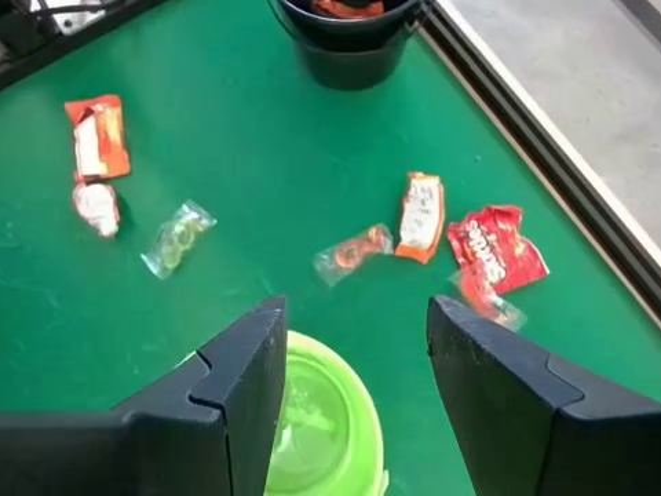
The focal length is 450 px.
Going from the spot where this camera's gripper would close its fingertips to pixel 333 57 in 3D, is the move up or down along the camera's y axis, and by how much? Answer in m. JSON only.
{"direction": "up", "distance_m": 0.183}

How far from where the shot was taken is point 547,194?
1.374ft

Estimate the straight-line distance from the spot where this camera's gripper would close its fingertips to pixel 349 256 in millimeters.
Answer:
300

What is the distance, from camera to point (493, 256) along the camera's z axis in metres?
0.40

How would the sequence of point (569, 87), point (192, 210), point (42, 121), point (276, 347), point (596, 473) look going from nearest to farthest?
point (596, 473), point (276, 347), point (192, 210), point (42, 121), point (569, 87)

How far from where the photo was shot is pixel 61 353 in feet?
1.32

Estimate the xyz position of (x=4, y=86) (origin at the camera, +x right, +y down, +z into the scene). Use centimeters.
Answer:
(-35.1, -17.5, 47.3)

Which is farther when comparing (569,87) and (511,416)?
(569,87)

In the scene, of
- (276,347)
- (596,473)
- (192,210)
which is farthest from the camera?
(192,210)

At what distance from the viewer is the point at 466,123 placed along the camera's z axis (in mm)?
442

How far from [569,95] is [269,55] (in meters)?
1.21

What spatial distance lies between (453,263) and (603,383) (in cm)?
34.9

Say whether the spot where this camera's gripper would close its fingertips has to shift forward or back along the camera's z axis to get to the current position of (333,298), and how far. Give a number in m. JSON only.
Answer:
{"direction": "forward", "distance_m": 0.295}

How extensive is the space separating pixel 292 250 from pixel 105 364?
0.20m

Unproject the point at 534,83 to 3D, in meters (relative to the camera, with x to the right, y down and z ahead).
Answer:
(0.627, -0.505, 1.365)

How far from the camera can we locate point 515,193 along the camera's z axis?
0.42m

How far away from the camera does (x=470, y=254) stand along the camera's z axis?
400 millimetres

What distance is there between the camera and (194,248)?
1.384 feet

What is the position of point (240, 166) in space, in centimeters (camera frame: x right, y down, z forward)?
(-8.9, -8.1, 44.1)

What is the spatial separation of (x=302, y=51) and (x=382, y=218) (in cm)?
17.6

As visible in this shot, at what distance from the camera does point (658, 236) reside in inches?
48.39

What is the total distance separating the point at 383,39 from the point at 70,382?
40.3 cm

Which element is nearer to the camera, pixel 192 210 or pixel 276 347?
pixel 276 347

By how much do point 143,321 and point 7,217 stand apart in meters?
0.18

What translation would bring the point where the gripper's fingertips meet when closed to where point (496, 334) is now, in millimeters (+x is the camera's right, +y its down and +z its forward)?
(21, -2, -27)

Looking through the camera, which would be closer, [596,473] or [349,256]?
[596,473]

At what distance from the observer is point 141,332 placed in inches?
15.93
